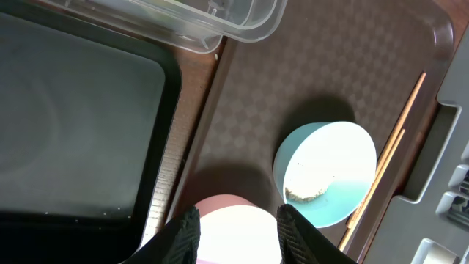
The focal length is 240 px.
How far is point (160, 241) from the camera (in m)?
0.064
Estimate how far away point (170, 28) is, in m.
0.202
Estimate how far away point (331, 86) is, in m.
0.281
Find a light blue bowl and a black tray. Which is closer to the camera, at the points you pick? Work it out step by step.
Light blue bowl: pixel (331, 147), depth ≈ 28.4 cm
Black tray: pixel (47, 237), depth ≈ 20.9 cm
Depths: 20.9 < 28.4
Closer: black tray
